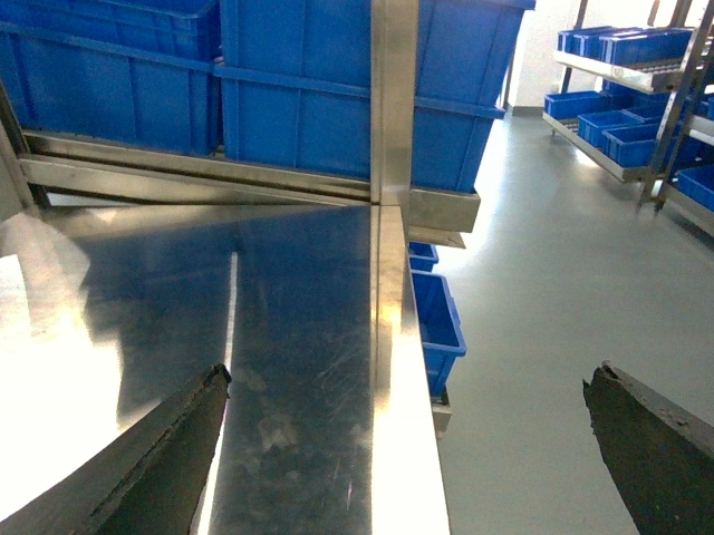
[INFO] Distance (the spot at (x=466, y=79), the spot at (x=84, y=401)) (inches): 26.5
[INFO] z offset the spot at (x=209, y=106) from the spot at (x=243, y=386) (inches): 16.2
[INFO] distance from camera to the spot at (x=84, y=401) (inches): 14.5
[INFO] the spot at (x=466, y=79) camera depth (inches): 28.0
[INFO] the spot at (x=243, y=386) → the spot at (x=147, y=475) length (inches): 12.8
